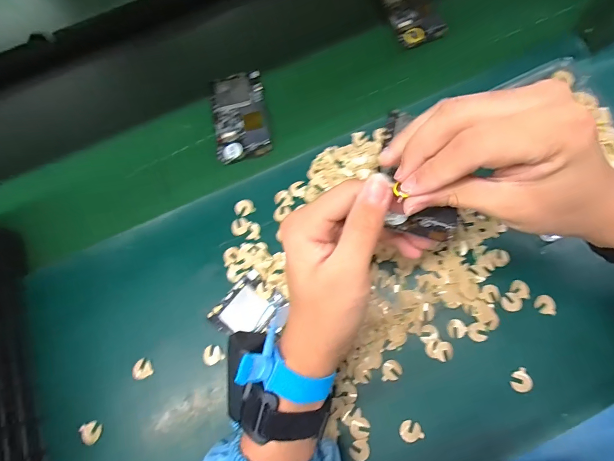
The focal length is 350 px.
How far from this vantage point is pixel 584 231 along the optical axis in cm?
19.5

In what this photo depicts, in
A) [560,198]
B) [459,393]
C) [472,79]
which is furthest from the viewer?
[472,79]

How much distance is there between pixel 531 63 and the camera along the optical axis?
0.404 meters

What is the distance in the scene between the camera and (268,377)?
0.805ft

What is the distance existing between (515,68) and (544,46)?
0.039 metres

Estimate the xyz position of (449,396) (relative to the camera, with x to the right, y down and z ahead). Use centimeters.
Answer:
(13.0, 15.1, 30.2)

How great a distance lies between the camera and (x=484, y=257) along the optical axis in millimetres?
333

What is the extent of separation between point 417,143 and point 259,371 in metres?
0.186

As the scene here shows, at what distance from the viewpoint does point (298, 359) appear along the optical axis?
9.47 inches

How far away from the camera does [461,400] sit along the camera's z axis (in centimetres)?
29.9

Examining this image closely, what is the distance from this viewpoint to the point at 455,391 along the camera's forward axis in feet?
0.993

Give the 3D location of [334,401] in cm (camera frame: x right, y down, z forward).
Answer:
(2.7, 15.7, 31.8)

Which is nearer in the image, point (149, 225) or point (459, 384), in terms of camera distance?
point (459, 384)

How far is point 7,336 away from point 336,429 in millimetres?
313

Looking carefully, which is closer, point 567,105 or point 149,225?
point 567,105

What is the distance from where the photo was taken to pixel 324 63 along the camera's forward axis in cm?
48.0

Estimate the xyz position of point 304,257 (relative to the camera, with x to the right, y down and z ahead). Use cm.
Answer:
(0.0, 1.8, 22.7)

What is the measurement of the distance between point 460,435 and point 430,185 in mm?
240

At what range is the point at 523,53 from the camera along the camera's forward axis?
407 millimetres

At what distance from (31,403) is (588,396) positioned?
505 mm

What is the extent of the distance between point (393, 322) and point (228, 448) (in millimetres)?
170

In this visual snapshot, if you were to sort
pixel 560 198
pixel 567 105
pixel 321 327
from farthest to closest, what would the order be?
pixel 321 327 → pixel 560 198 → pixel 567 105
